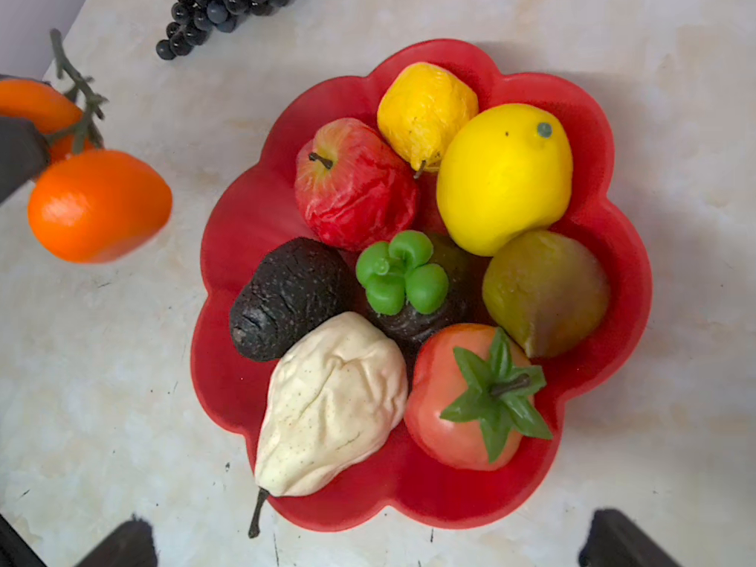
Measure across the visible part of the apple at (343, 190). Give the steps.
Real size ≈ 6.3 cm
Endpoints: (303, 217), (398, 155)
Apparent size = √((398 - 303)² + (217 - 155)²) = 113 px
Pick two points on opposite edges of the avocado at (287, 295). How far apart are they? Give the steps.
Real size ≈ 7.2 cm
Endpoints: (231, 334), (342, 259)
Apparent size = √((342 - 231)² + (334 - 259)²) = 134 px
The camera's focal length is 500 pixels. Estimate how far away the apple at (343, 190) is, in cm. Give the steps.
Distance = focal length × real size / apparent size = 500 × 6.3 / 113 = 27.9 cm
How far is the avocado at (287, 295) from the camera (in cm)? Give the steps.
Distance = focal length × real size / apparent size = 500 × 7.2 / 134 = 26.9 cm
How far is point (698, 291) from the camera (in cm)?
24.4
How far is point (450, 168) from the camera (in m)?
0.247
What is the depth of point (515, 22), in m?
0.344
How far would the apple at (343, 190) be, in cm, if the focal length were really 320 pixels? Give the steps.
Distance = focal length × real size / apparent size = 320 × 6.3 / 113 = 17.8 cm
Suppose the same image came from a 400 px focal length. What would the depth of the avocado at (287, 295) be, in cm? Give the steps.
Distance = focal length × real size / apparent size = 400 × 7.2 / 134 = 21.5 cm
